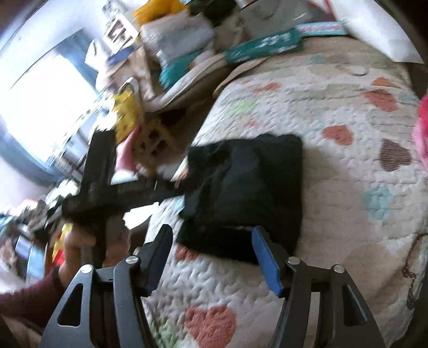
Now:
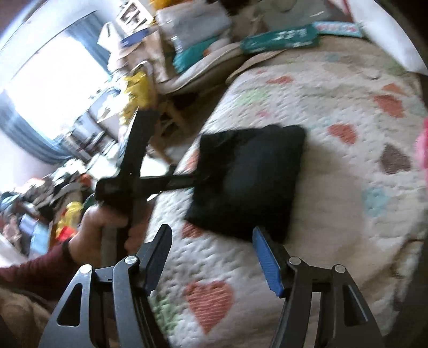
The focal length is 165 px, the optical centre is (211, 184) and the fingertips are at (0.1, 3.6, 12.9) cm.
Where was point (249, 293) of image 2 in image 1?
[252, 317]
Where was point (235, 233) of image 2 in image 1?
[232, 252]
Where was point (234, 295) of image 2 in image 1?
[236, 320]
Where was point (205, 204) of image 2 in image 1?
[198, 221]
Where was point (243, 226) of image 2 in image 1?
[241, 242]
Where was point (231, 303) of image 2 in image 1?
[234, 328]
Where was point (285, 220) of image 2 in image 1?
[288, 235]
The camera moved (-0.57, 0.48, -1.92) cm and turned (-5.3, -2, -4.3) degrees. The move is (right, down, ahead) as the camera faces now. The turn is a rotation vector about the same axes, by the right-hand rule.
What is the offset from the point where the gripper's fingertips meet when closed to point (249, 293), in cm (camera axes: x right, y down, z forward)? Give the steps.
Same point in image 1: (252, 317)
Lens distortion: too large to triangulate
Depth by eye ≈ 17.0 cm
Right of the camera ≈ 4.7 cm
Down from the camera ≈ 13.7 cm
From the fingertips = (right, down, depth) - fingertips = (4.7, 13.7, 17.0) - (0.1, 3.6, 12.9) = (4.6, 10.1, 4.1) cm
Between the fingers? no
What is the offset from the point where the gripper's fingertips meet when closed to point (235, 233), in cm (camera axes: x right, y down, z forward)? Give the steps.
Same point in image 1: (232, 252)
Lens distortion: small
With the camera's turn undone = (232, 252) rotated by (5.3, 2, 4.3) degrees = (233, 237)
Disparity in y = 237 - 233 = 4 px, too small to triangulate
Depth by eye ≈ 22.0 cm
Right of the camera ≈ 3.3 cm
Down from the camera ≈ 6.9 cm
From the fingertips = (right, down, depth) - fingertips = (3.3, 6.9, 22.0) - (0.1, 3.6, 12.9) = (3.2, 3.3, 9.1) cm
Between the fingers? no
